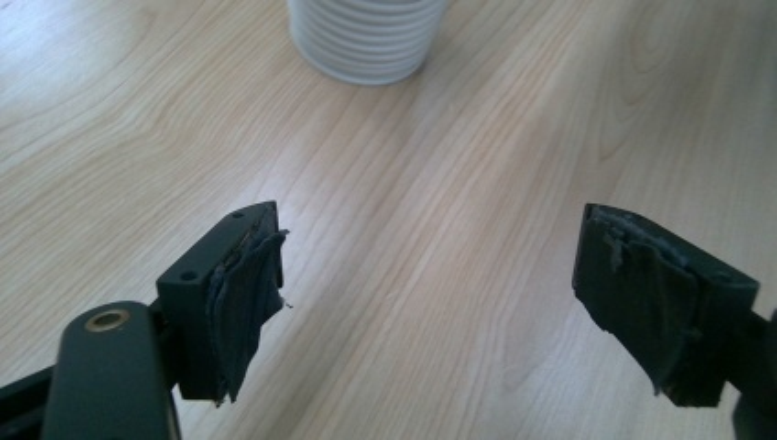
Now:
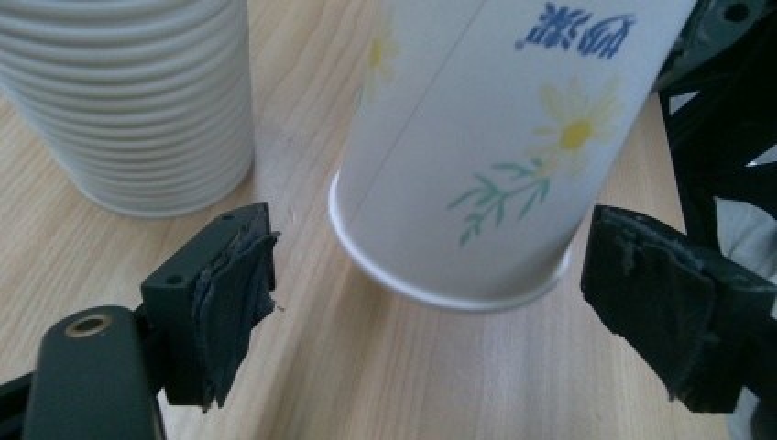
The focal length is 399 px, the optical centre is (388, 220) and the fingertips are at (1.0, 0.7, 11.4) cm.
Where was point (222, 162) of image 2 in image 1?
[407, 46]
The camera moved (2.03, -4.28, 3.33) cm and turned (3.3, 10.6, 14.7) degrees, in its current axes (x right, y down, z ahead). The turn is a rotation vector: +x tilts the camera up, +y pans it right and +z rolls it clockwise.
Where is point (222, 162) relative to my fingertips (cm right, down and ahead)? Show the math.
Same point in image 1: (407, 46)
Lens distortion: small
Without the rotation = (407, 46) rotated by (-3.3, -10.6, -14.7) degrees = (292, 80)
Shift in y = 80 − 162 = -82 px
Pixels from centre = 80 − 220 = -140 px
Depth = (focal length × move down − pixels from centre × move ahead) / shift = (399 × (-4.28) − (-140) × 3.33) / (-82) = (-1707.72 − (-466.2)) / (-82) = -1241.52 / (-82) = 15.1 cm
Right of the camera = (x − centre x) × depth / focal length = (222 − 388) × 15.1 / 399 = -6.3 cm
Down from the camera = (y − centre y) × depth / focal length = (162 − 220) × 15.1 / 399 = -2.2 cm
From the fingertips = (right, down, depth) − fingertips = (-6.3, -2.2, 15.1) − (1.0, 0.7, 11.4) = (-7.3, -2.9, 3.7) cm
Between the fingers? no
